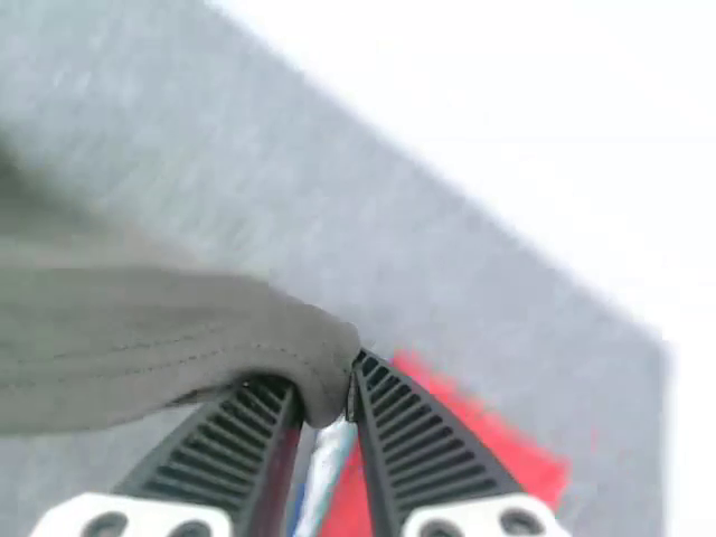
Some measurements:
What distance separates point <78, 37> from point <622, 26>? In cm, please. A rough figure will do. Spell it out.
forty-two centimetres
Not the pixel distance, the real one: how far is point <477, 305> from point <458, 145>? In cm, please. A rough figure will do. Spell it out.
seventeen centimetres
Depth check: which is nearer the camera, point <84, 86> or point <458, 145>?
point <84, 86>
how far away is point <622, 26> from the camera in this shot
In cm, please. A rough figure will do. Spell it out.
thirty-nine centimetres
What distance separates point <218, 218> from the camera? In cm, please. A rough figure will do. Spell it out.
thirty-nine centimetres
